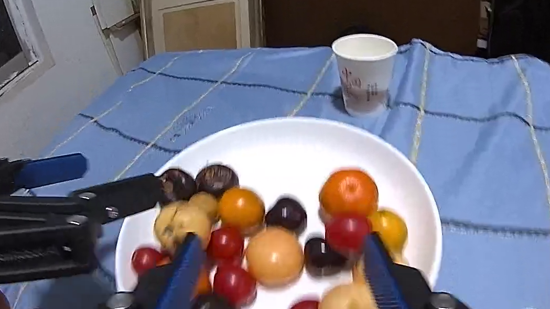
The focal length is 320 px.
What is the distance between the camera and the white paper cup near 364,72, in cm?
32.9
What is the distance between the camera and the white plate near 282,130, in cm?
32.7
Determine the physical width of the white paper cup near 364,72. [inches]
2.4
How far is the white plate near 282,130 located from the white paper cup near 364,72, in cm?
10.7
